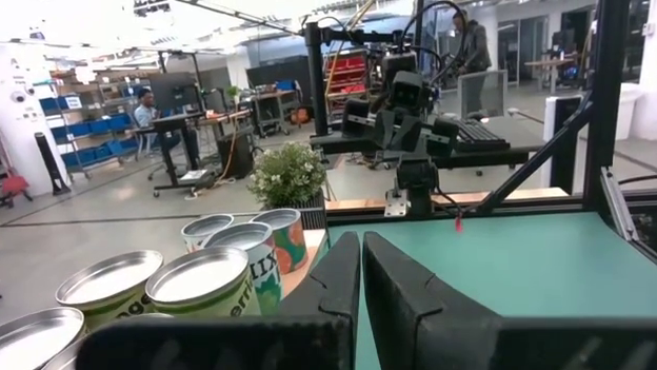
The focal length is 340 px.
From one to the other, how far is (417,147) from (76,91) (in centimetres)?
640.2

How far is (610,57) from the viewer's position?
24.72 inches

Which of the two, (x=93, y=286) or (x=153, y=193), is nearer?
(x=93, y=286)

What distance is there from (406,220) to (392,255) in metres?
0.759

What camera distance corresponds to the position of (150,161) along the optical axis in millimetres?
5970

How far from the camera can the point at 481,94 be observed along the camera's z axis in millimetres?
3392

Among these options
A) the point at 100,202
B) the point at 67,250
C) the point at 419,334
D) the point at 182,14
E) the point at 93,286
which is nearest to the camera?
the point at 419,334

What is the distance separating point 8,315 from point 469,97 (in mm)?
4051

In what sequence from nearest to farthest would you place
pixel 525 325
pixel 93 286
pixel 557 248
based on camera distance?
pixel 525 325 < pixel 93 286 < pixel 557 248

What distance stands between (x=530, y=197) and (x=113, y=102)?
615.6cm

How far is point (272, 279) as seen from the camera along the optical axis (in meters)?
0.302

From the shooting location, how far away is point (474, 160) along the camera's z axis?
113.5 centimetres

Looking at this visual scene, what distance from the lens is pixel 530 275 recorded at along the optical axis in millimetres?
557

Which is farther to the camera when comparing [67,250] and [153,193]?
[153,193]

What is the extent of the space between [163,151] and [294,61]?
2528 millimetres

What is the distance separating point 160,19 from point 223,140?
2108 millimetres

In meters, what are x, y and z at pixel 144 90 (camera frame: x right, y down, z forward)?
(-2.922, -1.505, 5.402)

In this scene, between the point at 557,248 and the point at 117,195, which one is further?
the point at 117,195

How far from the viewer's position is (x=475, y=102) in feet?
11.147

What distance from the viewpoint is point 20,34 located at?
15.617ft

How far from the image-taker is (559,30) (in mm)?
4854

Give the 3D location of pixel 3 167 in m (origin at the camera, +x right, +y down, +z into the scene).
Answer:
(-4.585, -0.251, 4.781)

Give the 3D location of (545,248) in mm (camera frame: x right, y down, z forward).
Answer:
(404, 118, 626)
